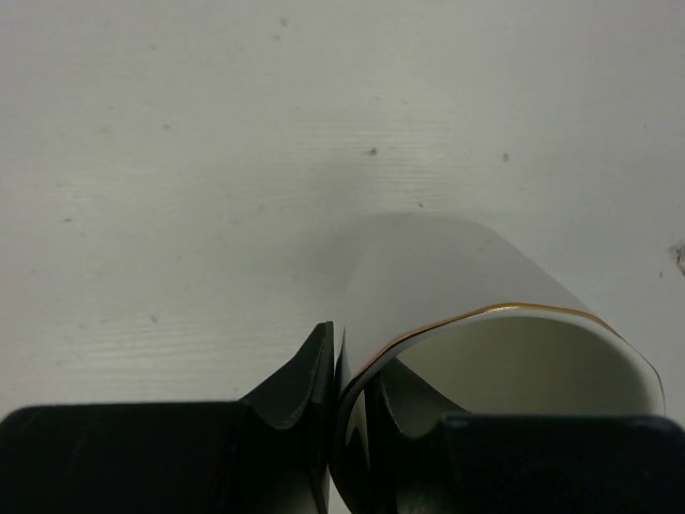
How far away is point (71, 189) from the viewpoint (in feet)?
0.779

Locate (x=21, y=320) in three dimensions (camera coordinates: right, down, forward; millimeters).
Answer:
(-199, 35, 252)

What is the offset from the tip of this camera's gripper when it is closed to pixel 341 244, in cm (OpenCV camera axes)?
(-0.4, -2.9, 9.7)

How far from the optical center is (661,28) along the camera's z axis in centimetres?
22.6

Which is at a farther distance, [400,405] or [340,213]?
[340,213]

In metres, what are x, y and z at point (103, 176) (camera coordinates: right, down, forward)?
(-0.140, -0.050, 0.236)

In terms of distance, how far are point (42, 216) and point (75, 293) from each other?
0.157 ft

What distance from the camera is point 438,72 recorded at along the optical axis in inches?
9.01

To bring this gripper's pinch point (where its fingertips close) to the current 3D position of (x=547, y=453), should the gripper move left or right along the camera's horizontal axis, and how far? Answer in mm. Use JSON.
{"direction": "right", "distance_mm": 16}

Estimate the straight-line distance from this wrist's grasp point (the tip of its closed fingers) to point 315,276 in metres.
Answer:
0.102

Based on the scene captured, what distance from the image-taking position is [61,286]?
0.815ft

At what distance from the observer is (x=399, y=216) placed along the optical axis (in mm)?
244

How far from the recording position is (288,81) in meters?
0.229

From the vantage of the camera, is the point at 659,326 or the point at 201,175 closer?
the point at 201,175

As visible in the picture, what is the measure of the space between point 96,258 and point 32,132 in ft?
0.252

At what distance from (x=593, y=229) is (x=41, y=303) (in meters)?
0.333

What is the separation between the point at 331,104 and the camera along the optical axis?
231mm

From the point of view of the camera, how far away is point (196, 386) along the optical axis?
261 mm

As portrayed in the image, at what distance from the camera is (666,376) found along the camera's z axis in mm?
266

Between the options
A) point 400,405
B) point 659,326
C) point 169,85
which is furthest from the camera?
point 659,326

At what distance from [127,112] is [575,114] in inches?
9.81

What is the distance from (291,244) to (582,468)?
0.730 feet

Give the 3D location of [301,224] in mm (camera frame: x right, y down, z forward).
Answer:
(-29, -23, 243)

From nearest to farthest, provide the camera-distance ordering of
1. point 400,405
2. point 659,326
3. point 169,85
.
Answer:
point 400,405, point 169,85, point 659,326

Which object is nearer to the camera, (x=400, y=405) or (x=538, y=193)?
(x=400, y=405)

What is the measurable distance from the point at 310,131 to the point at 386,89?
0.047 m

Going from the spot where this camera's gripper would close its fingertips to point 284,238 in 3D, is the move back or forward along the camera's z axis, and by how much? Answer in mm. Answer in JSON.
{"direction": "forward", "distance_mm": 95}
